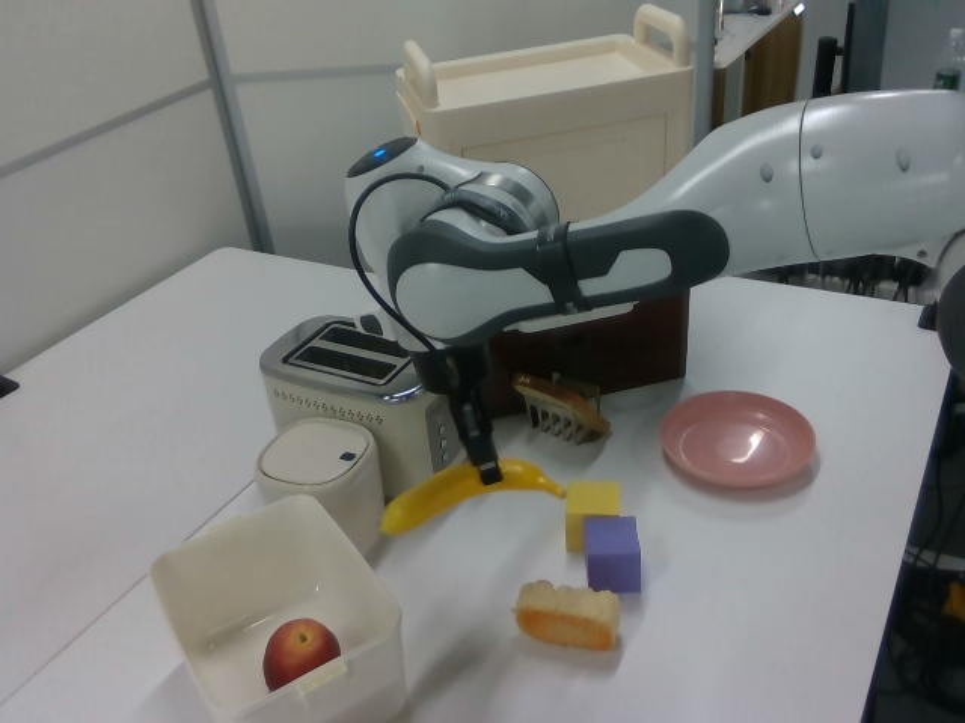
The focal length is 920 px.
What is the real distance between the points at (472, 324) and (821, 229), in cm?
25.2
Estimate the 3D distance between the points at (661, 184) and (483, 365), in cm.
29.3
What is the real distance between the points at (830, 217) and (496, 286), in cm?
22.9
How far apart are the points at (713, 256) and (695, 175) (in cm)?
5.7
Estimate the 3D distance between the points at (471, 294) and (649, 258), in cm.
13.2
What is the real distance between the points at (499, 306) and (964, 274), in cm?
30.4
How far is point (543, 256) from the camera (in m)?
0.646
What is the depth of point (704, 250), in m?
0.616
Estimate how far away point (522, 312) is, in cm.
67.7
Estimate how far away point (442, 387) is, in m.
0.866
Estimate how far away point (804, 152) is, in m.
0.594
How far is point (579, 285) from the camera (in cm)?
65.0
